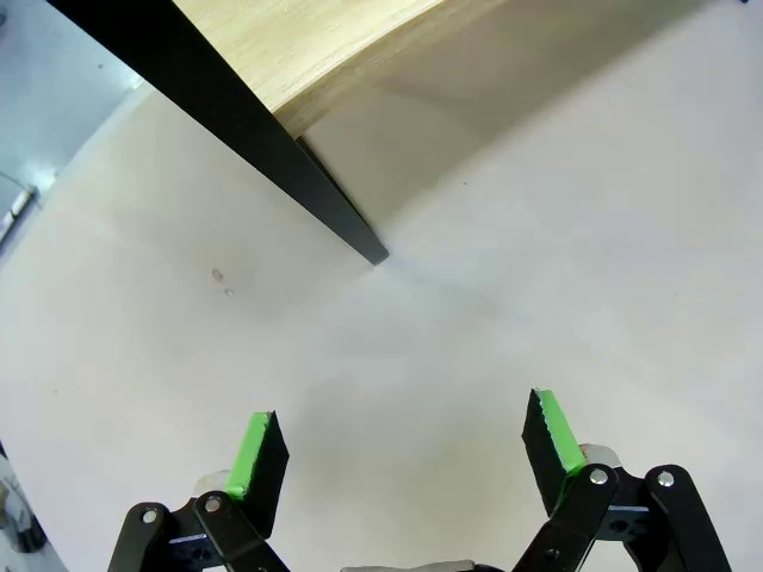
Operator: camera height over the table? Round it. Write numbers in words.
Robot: Twenty-four centimetres.
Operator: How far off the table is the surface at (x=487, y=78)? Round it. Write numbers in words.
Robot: Zero centimetres.
